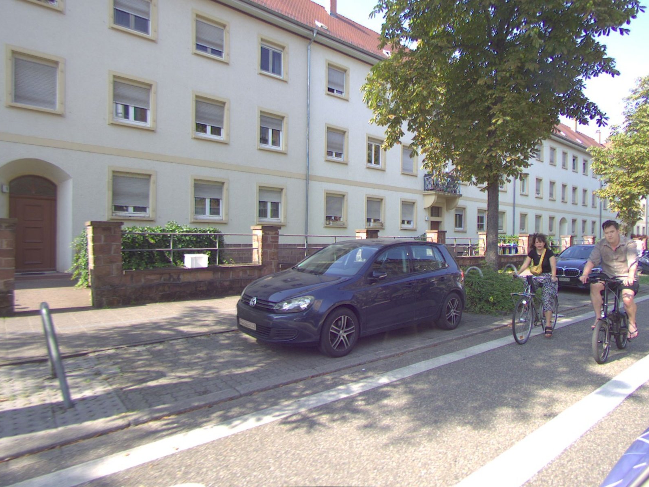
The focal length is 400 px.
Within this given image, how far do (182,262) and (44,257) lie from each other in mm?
6698

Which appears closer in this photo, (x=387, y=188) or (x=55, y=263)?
(x=55, y=263)

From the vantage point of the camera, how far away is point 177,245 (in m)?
9.05

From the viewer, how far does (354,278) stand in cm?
546

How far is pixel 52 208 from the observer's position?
42.0ft

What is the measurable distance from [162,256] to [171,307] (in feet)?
5.69

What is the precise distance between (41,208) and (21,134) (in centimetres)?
219

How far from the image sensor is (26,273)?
12218mm

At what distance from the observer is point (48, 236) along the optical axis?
1276 centimetres

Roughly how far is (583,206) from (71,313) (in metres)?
44.4

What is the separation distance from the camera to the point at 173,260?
9.13 metres

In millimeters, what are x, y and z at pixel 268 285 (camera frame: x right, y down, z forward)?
(-742, 540, 5371)

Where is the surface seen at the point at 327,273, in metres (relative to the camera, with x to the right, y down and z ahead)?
(0.04, 0.41, 5.70)

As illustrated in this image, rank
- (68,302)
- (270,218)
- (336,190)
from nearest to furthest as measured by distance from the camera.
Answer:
(68,302) → (270,218) → (336,190)

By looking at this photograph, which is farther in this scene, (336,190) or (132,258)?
(336,190)

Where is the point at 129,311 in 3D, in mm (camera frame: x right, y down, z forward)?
(-3494, 1181, 7252)

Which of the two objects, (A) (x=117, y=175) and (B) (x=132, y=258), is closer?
(B) (x=132, y=258)

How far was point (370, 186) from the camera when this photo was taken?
67.9 ft

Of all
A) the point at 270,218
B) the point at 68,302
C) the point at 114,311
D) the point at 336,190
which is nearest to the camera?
the point at 114,311

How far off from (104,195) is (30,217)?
2181 mm

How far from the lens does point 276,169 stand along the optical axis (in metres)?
17.1

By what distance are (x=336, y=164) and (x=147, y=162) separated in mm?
8605

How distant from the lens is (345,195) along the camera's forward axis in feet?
64.5
